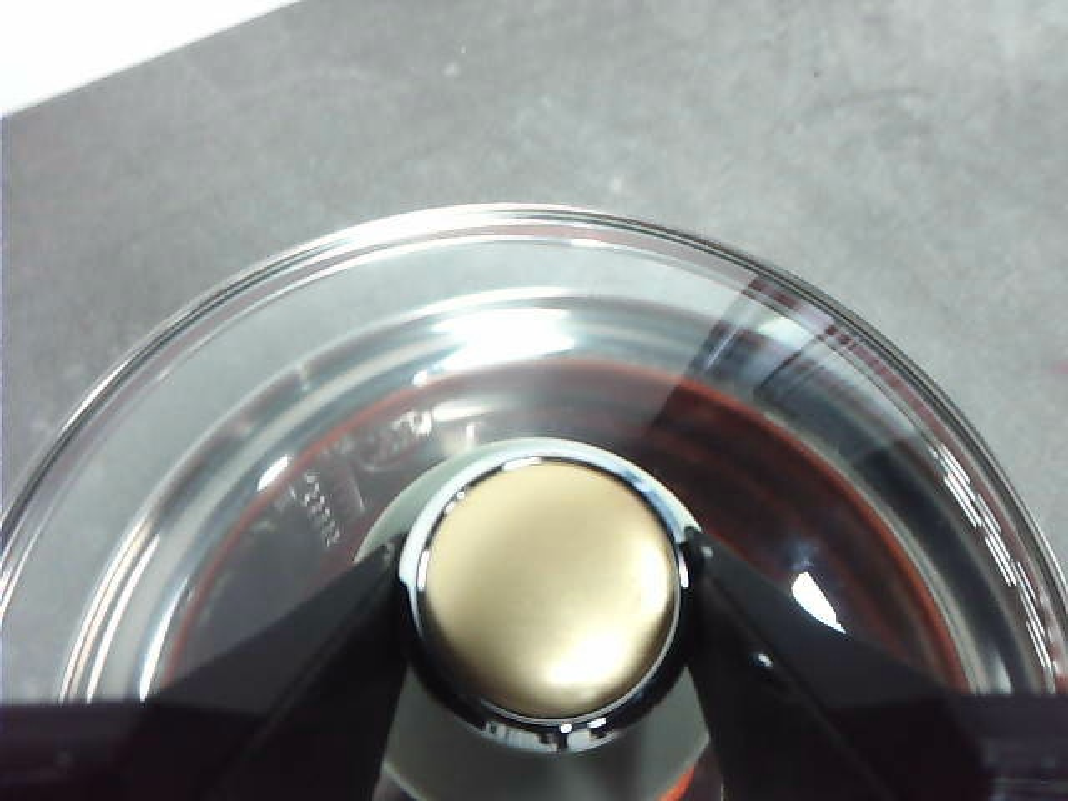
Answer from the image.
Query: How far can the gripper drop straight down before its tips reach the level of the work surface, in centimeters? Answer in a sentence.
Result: The drop is 20.3 centimeters.
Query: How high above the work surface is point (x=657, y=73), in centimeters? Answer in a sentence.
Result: Its height is 0.0 centimeters.
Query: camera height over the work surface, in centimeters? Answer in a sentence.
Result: The camera is at 33.0 centimeters.
